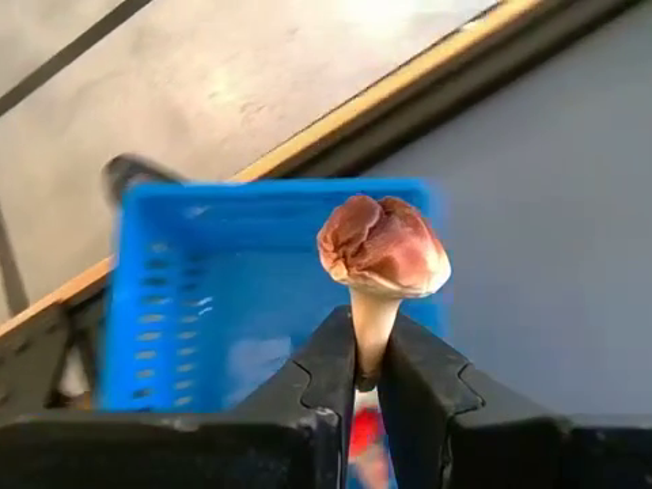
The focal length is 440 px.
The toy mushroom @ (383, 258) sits 7.9 cm from the camera.
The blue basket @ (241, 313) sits 20.9 cm from the camera.
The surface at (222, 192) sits 16.0 cm from the camera.
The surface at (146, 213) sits 16.9 cm from the camera.
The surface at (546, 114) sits 19.9 cm from the camera.
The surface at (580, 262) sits 18.5 cm from the camera.
